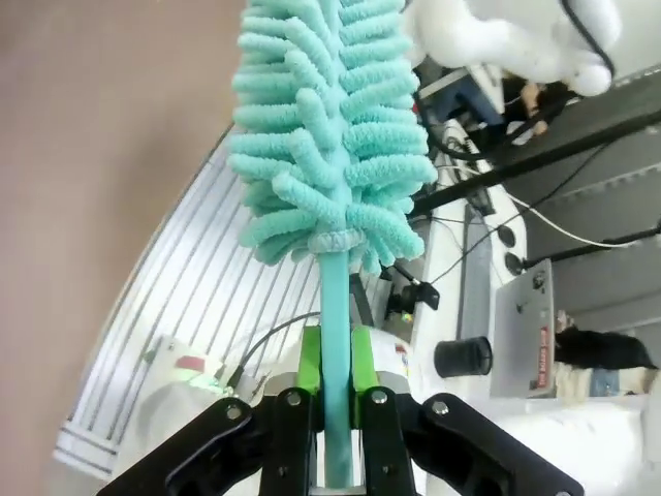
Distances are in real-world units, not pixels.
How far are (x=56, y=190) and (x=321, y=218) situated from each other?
352 millimetres

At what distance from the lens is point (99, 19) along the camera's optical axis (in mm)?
369

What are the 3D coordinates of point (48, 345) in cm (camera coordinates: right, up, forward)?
(-27.3, -8.9, 28.1)

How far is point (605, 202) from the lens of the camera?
2.231m

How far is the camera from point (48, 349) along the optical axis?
11.03 inches

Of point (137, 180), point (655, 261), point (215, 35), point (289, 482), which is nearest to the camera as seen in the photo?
point (289, 482)

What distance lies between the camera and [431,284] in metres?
0.796

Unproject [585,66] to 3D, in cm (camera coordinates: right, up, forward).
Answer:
(51.5, 37.8, 56.4)

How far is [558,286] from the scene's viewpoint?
7.791 feet

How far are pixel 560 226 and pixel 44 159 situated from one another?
299.0 centimetres

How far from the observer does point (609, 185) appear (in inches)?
87.45

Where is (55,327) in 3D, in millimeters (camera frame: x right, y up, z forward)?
(-268, -71, 291)

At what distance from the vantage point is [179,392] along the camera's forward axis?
0.473m

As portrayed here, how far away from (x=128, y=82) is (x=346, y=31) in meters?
0.401

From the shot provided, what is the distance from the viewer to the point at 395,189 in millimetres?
125

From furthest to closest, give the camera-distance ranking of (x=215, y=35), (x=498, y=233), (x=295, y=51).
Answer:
1. (x=498, y=233)
2. (x=215, y=35)
3. (x=295, y=51)

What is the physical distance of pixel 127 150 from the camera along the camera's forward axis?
1.247 ft

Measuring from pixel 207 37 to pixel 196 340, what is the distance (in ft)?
1.518

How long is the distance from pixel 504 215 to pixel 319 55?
1222mm

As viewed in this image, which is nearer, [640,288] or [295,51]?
[295,51]

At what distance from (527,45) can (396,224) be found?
0.750 m

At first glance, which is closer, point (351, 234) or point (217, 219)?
point (351, 234)

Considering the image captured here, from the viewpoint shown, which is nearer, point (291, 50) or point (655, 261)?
point (291, 50)
